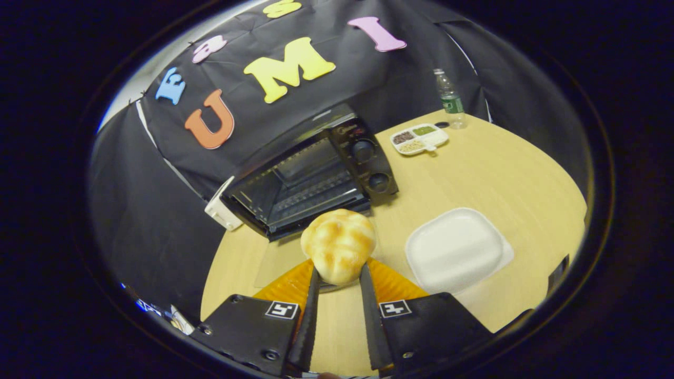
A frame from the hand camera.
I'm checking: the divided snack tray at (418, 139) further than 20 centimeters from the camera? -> Yep.
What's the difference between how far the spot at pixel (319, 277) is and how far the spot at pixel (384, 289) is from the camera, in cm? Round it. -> Approx. 3 centimeters.
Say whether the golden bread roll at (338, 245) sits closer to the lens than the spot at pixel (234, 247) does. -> Yep.
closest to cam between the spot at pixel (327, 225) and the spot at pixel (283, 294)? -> The spot at pixel (283, 294).
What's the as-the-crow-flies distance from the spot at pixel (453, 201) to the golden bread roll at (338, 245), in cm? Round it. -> Approx. 24 centimeters.
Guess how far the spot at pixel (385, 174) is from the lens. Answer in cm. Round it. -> Approx. 31 centimeters.
